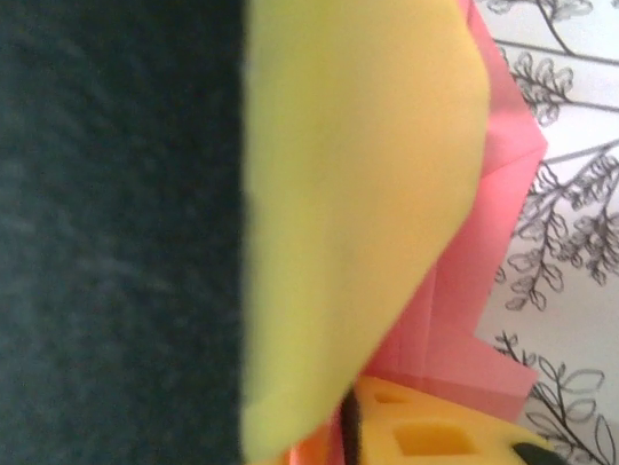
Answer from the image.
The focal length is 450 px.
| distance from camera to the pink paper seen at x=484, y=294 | 8.4 centimetres. |
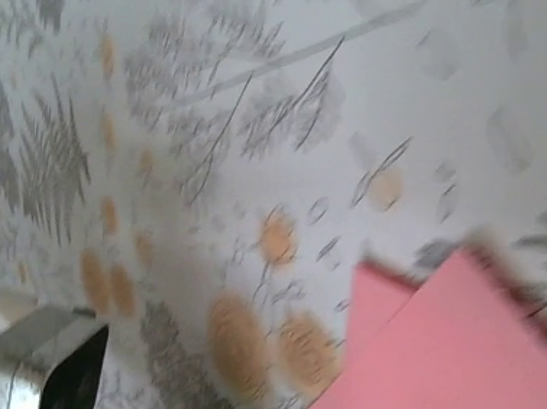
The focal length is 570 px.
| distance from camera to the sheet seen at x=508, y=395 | 11.9 centimetres. |
